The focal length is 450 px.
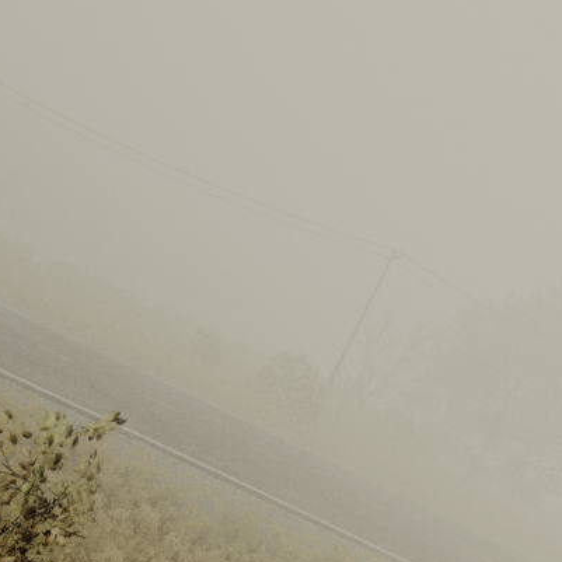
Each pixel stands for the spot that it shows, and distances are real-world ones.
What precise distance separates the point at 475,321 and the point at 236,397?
17.6 m

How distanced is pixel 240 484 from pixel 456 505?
16.8 m

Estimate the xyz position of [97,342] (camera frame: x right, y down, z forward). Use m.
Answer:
(-10.12, 3.46, 23.36)

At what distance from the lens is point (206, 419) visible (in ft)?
62.4

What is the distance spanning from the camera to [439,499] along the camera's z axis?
25246mm

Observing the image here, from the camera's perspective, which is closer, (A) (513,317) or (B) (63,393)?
(B) (63,393)

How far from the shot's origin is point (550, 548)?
2625cm

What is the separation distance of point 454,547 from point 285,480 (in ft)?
26.7

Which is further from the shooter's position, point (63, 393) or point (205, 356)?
point (205, 356)

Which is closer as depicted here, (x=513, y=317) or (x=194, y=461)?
(x=194, y=461)

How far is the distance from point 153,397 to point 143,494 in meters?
7.72

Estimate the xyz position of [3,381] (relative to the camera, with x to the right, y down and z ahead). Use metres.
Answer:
(-9.29, 3.39, 13.73)

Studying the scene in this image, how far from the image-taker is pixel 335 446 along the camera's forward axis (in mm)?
25239

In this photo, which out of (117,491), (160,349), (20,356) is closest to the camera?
(117,491)

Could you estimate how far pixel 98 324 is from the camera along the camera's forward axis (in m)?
26.5

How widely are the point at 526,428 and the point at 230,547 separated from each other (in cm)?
2556

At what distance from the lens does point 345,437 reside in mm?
28616

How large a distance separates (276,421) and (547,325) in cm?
1629

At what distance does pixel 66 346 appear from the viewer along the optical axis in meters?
19.4

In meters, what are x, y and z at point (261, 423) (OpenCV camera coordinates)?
(-1.12, 7.72, 23.18)

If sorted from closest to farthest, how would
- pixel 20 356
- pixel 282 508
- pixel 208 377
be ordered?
pixel 282 508, pixel 20 356, pixel 208 377
